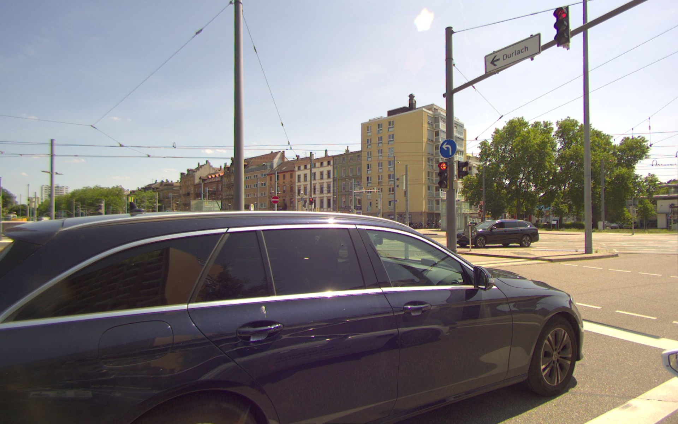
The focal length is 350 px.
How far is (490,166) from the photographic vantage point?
66.6 meters

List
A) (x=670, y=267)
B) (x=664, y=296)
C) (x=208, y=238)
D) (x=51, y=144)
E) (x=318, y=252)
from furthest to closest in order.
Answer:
1. (x=51, y=144)
2. (x=670, y=267)
3. (x=664, y=296)
4. (x=318, y=252)
5. (x=208, y=238)

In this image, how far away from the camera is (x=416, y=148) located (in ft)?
226

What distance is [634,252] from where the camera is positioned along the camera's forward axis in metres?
14.7

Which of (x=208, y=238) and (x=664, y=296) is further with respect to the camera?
(x=664, y=296)

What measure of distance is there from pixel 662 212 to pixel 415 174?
4832 cm

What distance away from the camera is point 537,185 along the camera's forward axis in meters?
61.5

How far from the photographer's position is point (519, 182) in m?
62.6

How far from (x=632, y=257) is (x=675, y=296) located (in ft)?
25.0

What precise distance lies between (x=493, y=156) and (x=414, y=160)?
51.5 feet

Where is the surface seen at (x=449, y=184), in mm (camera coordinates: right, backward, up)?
(23083, -74313, 6248)

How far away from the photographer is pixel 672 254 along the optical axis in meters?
13.8

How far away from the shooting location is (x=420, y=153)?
68.3m

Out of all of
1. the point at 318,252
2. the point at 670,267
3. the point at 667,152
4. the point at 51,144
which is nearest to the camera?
the point at 318,252

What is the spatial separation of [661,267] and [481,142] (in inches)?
2521

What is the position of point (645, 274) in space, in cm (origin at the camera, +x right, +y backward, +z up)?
(803, -920, -153)

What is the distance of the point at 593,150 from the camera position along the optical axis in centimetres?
6065

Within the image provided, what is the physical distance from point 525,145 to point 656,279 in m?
55.9

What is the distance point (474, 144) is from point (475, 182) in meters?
7.87

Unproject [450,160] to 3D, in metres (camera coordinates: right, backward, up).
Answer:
(23.30, -74.52, 11.01)

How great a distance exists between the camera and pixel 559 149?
199ft

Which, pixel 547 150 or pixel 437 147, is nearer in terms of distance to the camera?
pixel 437 147

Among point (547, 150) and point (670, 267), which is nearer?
point (670, 267)
